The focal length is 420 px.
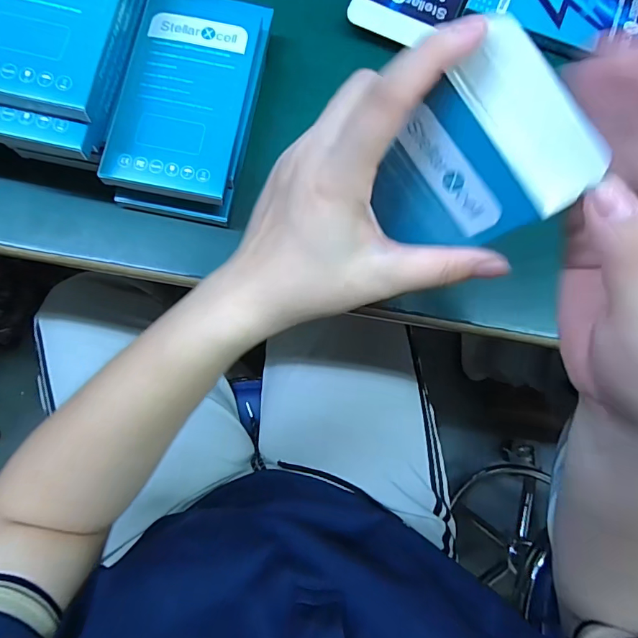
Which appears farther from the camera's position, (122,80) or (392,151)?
(122,80)

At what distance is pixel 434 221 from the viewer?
20.8 centimetres

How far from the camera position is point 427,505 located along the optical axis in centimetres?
48.5

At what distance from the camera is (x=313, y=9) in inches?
12.50

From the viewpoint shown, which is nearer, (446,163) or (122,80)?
(446,163)

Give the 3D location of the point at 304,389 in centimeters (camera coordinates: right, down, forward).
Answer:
(-2.0, 8.1, 51.1)

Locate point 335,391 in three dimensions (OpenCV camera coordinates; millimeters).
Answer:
(16, 83, 511)

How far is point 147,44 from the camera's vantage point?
0.254m

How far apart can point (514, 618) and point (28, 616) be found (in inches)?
9.93

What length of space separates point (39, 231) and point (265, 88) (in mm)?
194

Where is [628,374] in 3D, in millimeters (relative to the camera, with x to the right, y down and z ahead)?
(114, 19, 174)

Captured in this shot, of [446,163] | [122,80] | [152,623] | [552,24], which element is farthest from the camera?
[552,24]

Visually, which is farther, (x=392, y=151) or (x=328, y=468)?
(x=328, y=468)

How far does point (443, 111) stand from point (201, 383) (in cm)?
17.9

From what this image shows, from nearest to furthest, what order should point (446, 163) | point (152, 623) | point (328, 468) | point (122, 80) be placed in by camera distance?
point (446, 163) < point (152, 623) < point (122, 80) < point (328, 468)

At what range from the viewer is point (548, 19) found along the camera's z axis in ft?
1.067

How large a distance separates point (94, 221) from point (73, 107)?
8.8 cm

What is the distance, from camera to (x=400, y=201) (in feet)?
0.693

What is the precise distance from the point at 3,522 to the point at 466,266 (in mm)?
295

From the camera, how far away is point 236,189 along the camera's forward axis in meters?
0.281

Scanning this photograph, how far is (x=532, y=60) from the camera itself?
163 mm

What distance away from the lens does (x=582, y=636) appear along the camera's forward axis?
28.6cm

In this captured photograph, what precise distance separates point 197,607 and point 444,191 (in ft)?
0.811
